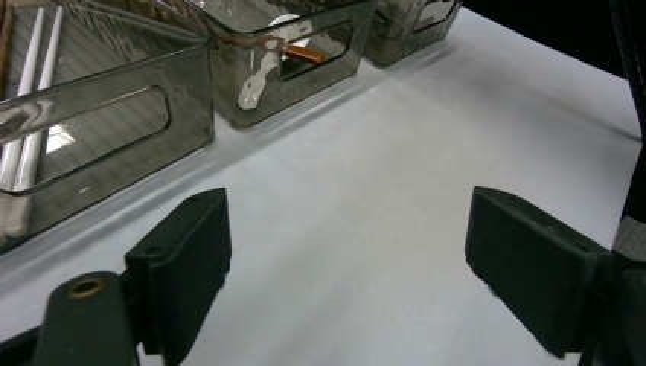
What's the camera depth reading for the point at x=348, y=205? A rough figure will do. Use a full sentence. Answer: The point at x=348, y=205 lies at roughly 23 cm from the camera.
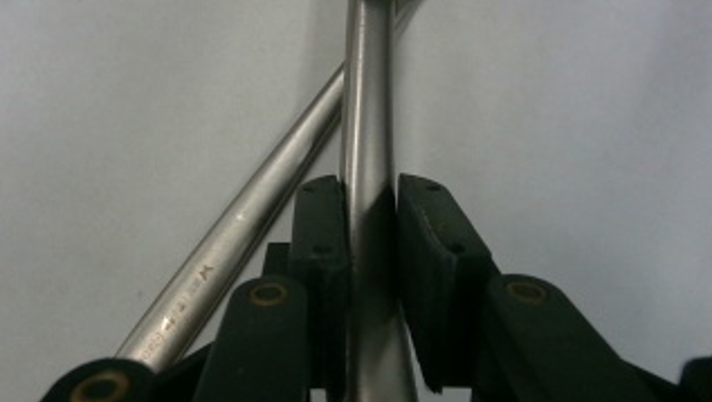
What's the camera depth reading for the point at x=351, y=214? A rough figure will do. Use a full sentence. Answer: The point at x=351, y=214 lies at roughly 9 cm from the camera.
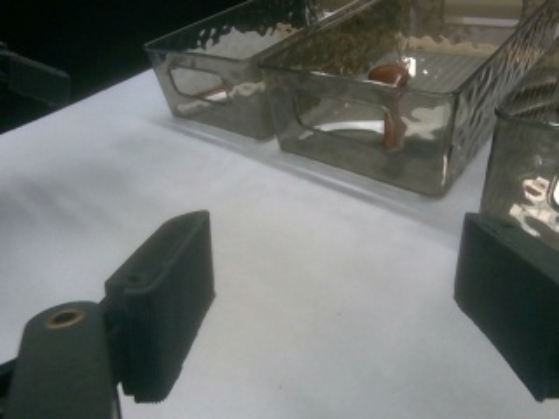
What's the camera depth reading for the point at x=535, y=159? A rough figure will do. Use a full sentence. Answer: The point at x=535, y=159 lies at roughly 18 cm from the camera.
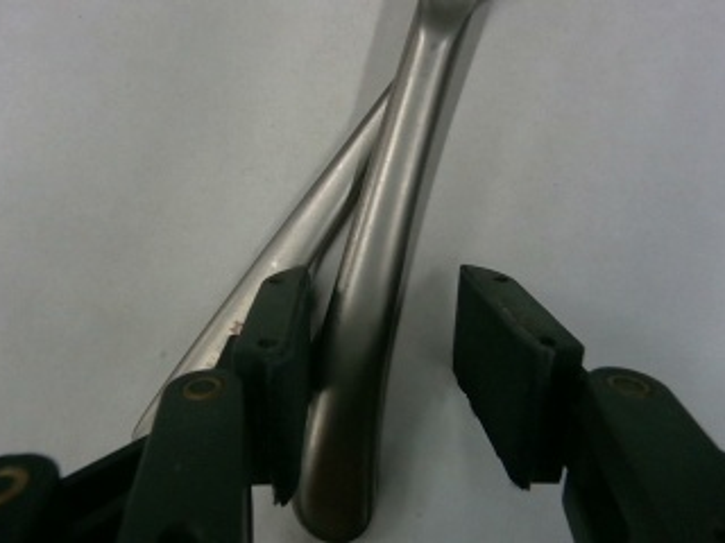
What's the camera depth reading for the point at x=216, y=256? A rough figure will do. Use a full sentence. Answer: The point at x=216, y=256 lies at roughly 11 cm from the camera.
